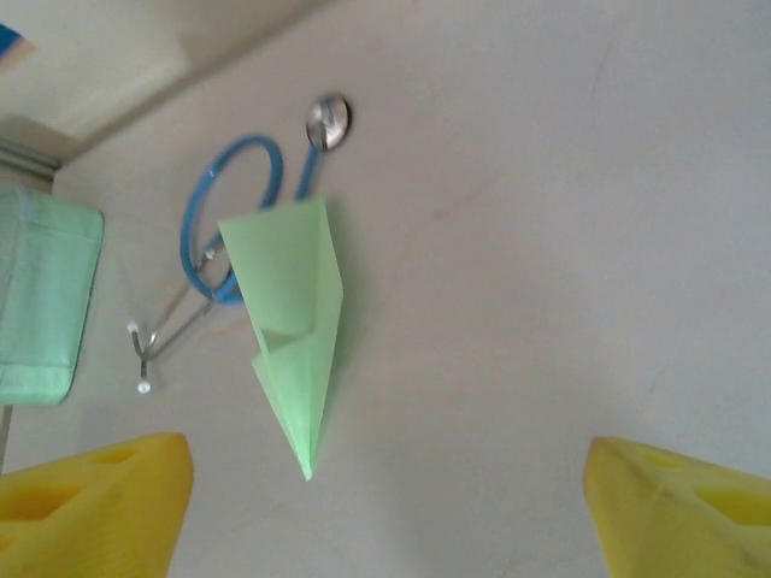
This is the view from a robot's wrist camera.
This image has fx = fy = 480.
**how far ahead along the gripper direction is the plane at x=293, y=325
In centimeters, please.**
approx. 22.6 centimeters

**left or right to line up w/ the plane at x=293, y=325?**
left

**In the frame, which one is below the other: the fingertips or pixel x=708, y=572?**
pixel x=708, y=572

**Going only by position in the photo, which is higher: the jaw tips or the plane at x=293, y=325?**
the plane at x=293, y=325

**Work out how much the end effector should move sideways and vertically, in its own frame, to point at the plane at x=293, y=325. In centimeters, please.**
left by 6.9 centimeters, down by 10.6 centimeters

